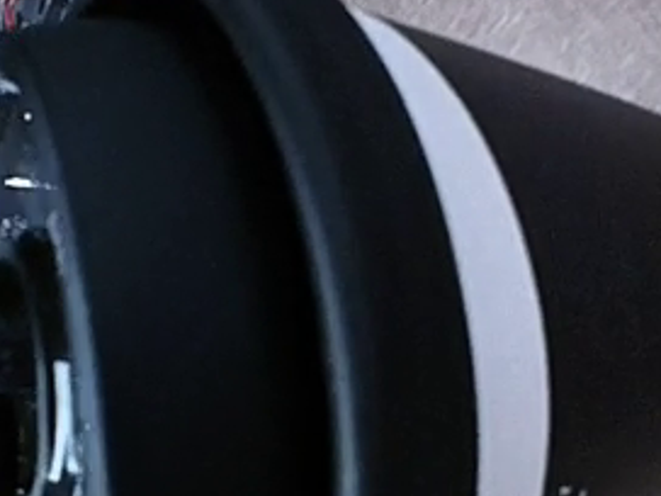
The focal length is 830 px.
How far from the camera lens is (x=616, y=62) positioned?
0.519 ft

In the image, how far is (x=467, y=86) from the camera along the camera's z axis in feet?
0.222

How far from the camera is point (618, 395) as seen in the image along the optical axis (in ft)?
0.218

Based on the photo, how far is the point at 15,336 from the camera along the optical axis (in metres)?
0.072

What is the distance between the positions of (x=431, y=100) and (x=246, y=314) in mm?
23

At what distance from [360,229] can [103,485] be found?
2.1 cm

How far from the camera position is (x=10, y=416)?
0.289 ft

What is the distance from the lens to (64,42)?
60 mm

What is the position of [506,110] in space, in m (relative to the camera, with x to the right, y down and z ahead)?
(0.015, -0.012, 0.069)

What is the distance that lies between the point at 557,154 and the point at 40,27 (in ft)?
0.149

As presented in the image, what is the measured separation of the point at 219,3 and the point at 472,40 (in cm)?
14.4

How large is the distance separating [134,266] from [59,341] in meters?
0.018

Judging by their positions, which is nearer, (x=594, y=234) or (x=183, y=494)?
(x=183, y=494)

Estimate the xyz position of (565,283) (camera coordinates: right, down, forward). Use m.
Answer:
(0.018, 0.003, 0.063)

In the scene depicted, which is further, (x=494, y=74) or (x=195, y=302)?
(x=494, y=74)

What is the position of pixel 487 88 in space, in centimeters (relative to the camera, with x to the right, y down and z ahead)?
(1.4, -1.4, 7.0)

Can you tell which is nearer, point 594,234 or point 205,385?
point 205,385

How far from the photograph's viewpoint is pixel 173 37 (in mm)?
62

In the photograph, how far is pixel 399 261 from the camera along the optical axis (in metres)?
0.050

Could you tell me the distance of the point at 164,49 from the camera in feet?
0.196
